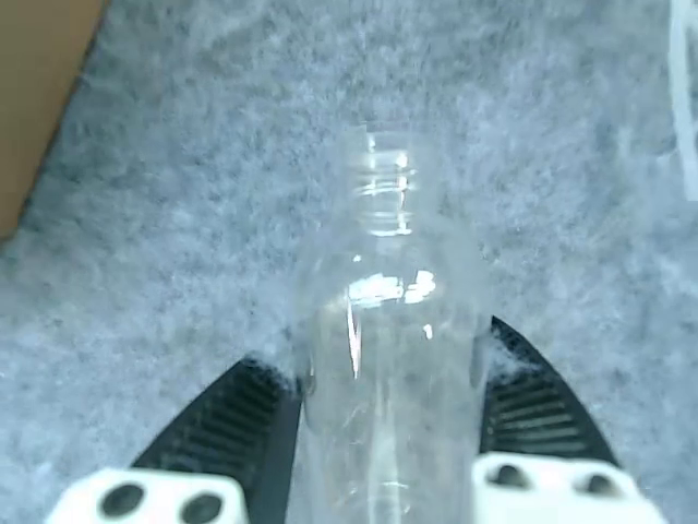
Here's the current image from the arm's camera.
Prompt: Quick one: depth of point [594, 487]? In millimeters, please. A rough figure will do. Just the number.
Response: 74

Prompt: From this vantage point, how far off is point [555, 28]? In millimeters, please. A rough figure will do. Just the number.
Response: 121

Prompt: How far does point [552, 440] lie from the point of view of this shot? In millimeters, please. A rough figure will do. Just the number.
Response: 86

Prompt: Depth ordering question: point [19, 393] in front of point [629, 328] relative to the camera? (Y/N)
Response: N

